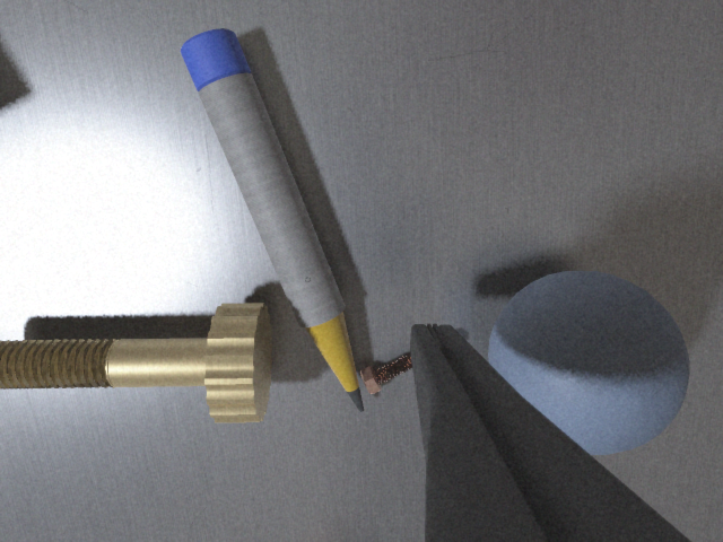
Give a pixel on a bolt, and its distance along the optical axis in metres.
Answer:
[384, 374], 0.170 metres

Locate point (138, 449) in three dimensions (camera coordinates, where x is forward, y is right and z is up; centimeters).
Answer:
(18.1, -8.7, -6.9)

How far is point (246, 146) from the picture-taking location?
139mm

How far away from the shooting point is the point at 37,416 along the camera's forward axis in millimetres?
175

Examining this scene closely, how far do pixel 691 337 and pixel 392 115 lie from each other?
14.2 centimetres

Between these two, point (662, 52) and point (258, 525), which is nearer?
point (662, 52)

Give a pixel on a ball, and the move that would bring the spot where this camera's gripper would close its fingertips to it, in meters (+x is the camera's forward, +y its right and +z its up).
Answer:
(593,358), offset (-0.015, 0.040, -0.004)

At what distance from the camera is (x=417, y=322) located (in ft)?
0.568

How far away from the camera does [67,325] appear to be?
6.60 inches

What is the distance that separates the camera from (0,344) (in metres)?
0.147

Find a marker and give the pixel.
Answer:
(271,194)

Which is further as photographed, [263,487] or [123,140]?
[263,487]

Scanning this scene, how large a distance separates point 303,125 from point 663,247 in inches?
5.39

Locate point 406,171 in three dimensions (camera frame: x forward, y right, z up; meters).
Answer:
(0.160, 0.015, 0.034)

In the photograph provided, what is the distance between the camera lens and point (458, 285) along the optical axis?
0.170 meters

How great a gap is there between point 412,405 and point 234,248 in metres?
0.090

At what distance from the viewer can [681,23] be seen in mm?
153

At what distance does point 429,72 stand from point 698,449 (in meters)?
0.185

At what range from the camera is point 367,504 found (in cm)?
19.1
